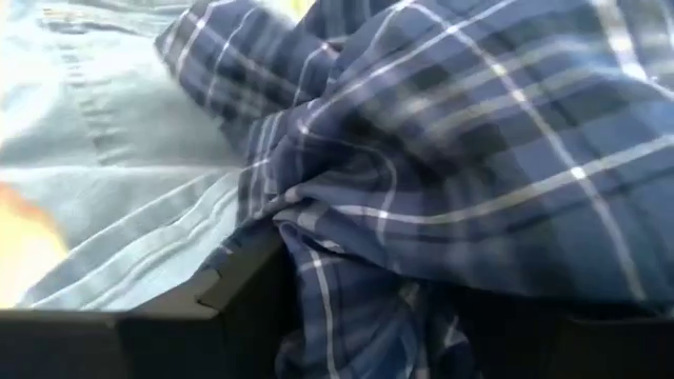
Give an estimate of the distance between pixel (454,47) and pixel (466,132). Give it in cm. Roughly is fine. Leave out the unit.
2
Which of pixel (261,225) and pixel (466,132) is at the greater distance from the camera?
pixel (261,225)
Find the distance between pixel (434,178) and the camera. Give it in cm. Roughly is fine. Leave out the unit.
7
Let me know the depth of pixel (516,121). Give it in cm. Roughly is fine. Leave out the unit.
6
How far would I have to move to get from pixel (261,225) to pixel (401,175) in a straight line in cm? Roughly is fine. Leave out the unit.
4
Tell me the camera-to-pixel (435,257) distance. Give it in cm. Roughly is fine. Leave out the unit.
7
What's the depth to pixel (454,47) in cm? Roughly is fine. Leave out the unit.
7
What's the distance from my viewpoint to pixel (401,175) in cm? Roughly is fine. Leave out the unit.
7
